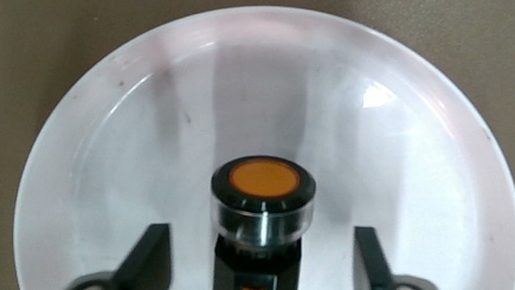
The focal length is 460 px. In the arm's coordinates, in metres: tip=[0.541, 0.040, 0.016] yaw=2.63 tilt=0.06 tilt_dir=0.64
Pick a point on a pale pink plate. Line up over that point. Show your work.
Pale pink plate: pixel (127, 140)
Going straight down, the gripper lands at: (265, 249)
Error right in the picture ≈ -0.054 m
Error up in the picture ≈ 0.036 m
Picture right, in the arm's axes = (cos(yaw), sin(yaw)) = (cos(2.63), sin(2.63)) = (-0.872, 0.490)
Picture up, in the arm's axes = (-sin(yaw), cos(yaw)) = (-0.490, -0.872)
Move = error right * picture right + error up * picture up = -0.054 * (-0.872, 0.490) + 0.036 * (-0.490, -0.872) = (0.029, -0.058) m
New position = tip + move = (0.541, 0.040) + (0.029, -0.058) = (0.570, -0.018) m
Distance to move = sqrt(0.029^2 + (-0.058)^2) = 0.065 m
Already lined up (within 0.02 m)? 0.065 >= 0.02, so no
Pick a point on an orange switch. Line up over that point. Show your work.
Orange switch: pixel (261, 246)
Going straight down, the gripper lands at: (265, 249)
Error right in the picture ≈ 0.001 m
Error up in the picture ≈ 0.013 m
Picture right, in the arm's axes = (cos(yaw), sin(yaw)) = (cos(2.63), sin(2.63)) = (-0.872, 0.490)
Picture up, in the arm's axes = (-sin(yaw), cos(yaw)) = (-0.490, -0.872)
Move = error right * picture right + error up * picture up = 0.001 * (-0.872, 0.490) + 0.013 * (-0.490, -0.872) = (-0.007, -0.011) m
New position = tip + move = (0.541, 0.040) + (-0.007, -0.011) = (0.534, 0.029) m
Distance to move = sqrt((-0.007)^2 + (-0.011)^2) = 0.013 m
Already lined up (within 0.02 m)? 0.013 < 0.02, so yes
